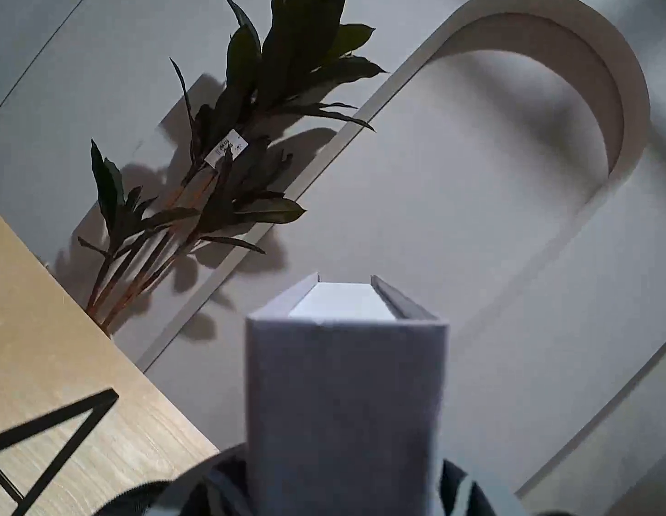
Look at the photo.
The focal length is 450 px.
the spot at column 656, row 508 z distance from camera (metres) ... 1.497
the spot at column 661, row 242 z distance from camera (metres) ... 1.372
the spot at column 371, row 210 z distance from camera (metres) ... 1.663
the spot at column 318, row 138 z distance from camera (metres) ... 1.489
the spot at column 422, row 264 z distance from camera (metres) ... 1.635
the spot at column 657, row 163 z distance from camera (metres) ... 1.382
